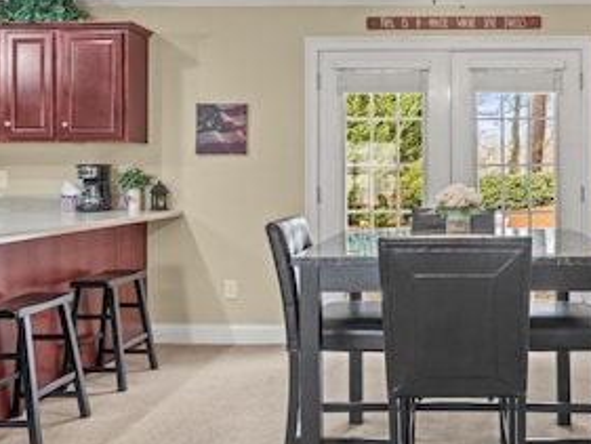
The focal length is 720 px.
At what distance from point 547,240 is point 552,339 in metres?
0.64

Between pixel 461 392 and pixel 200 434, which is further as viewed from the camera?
pixel 200 434

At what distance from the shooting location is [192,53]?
5.23 m

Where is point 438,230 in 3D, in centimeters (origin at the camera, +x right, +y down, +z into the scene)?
(62, 4, 310)

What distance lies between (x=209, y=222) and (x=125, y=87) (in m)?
1.07

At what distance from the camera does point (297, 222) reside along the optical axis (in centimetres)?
313

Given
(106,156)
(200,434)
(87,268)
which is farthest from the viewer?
(106,156)

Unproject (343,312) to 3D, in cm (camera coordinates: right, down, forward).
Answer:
(20, 35, 287)

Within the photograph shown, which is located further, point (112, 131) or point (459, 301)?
point (112, 131)

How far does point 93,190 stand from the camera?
17.1 ft

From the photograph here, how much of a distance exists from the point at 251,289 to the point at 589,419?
2.59m

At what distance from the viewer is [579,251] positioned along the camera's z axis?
8.15ft

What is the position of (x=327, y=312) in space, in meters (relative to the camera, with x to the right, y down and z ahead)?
(0.13, 0.35, 2.89)

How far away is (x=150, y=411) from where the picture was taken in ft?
12.7

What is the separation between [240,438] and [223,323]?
6.30ft

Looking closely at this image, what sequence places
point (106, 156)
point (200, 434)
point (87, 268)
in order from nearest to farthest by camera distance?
point (200, 434) < point (87, 268) < point (106, 156)

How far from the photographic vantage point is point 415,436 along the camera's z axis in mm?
3234

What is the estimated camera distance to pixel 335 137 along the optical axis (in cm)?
508

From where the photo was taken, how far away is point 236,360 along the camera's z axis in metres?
4.83

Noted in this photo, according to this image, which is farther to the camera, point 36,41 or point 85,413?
point 36,41

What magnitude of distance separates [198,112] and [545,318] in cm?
332

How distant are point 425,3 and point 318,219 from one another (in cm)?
170

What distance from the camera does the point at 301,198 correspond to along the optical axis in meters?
5.14
